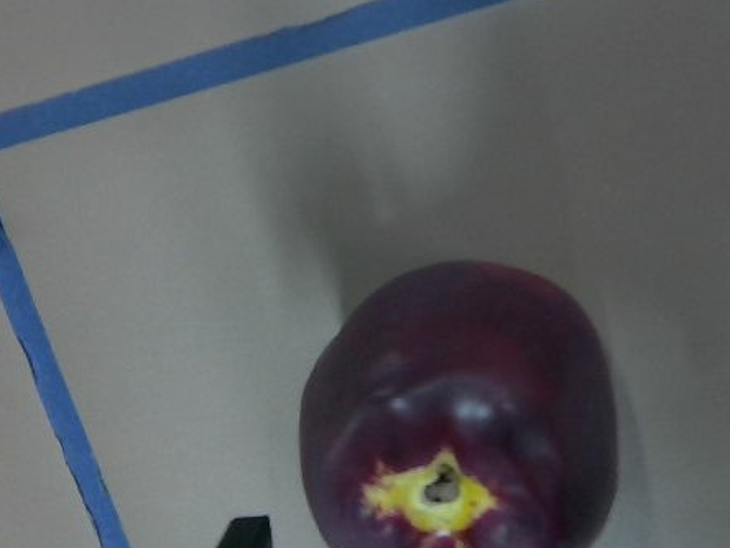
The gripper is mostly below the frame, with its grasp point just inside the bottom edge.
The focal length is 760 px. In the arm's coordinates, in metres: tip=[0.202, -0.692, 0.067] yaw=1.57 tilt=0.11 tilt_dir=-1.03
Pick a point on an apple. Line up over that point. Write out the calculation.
Apple: pixel (464, 445)
Spot straight below the gripper: (501, 527)
Offset right in the image ≈ -0.007 m
Offset up in the image ≈ 0.018 m
Image right, in the arm's axes = (cos(yaw), sin(yaw)) = (cos(1.57), sin(1.57)) = (0.001, 1.000)
Image up, in the arm's axes = (-sin(yaw), cos(yaw)) = (-1.000, 0.001)
Move = offset right · image right + offset up · image up = -0.007 · (0.001, 1.000) + 0.018 · (-1.000, 0.001) = (-0.018, -0.007) m
New position = tip + move = (0.202, -0.692) + (-0.018, -0.007) = (0.184, -0.699) m
Length of the move = √((-0.018)² + (-0.007)²) = 0.019 m
Lined up before the move (within 0.02 m)? 0.019 < 0.02, so yes
